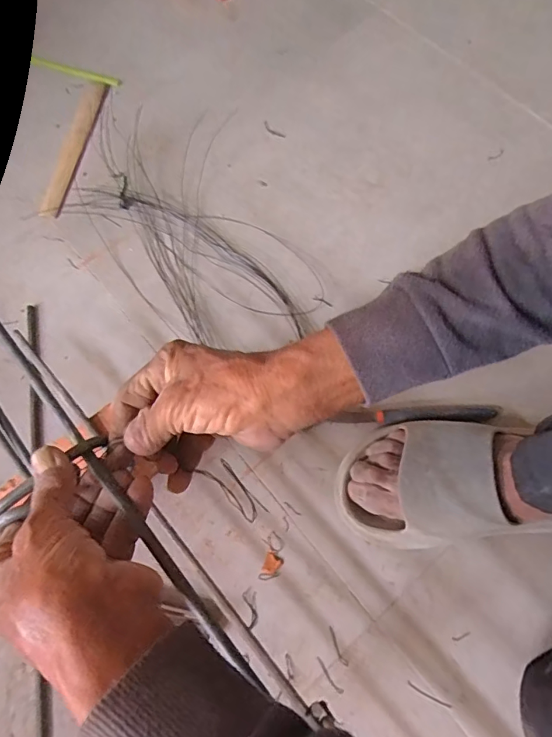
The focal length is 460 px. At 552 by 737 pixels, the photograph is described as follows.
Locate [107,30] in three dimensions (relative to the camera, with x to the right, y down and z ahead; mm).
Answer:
(-252, -504, 694)

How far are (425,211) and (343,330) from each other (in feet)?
1.274

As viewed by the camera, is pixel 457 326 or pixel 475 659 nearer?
pixel 457 326

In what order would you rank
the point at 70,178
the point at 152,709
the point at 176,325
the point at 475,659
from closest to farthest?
the point at 152,709, the point at 475,659, the point at 176,325, the point at 70,178

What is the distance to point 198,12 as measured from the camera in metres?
0.707

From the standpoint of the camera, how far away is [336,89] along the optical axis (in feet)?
2.183

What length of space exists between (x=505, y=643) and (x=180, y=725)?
365 millimetres

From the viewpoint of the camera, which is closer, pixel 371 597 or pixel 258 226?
pixel 371 597

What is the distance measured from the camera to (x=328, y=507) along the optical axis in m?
0.466

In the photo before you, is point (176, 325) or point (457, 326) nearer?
point (457, 326)

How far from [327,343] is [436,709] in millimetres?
352

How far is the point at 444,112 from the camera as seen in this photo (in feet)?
2.061

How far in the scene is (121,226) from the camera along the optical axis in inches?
22.99

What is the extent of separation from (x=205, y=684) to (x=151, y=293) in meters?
0.443

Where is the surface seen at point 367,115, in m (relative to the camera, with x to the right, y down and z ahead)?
(0.126, -0.349, 0.642)

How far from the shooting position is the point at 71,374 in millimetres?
525

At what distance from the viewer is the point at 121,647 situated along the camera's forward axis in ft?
0.628

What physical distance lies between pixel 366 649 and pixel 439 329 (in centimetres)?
31.9

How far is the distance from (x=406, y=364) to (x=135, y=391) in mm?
174

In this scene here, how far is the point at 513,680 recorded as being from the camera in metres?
0.411

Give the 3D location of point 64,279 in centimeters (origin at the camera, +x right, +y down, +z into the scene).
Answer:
(-25.7, -10.8, 56.5)

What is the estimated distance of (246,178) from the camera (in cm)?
60.7

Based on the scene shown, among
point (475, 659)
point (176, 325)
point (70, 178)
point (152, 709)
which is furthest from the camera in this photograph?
point (70, 178)
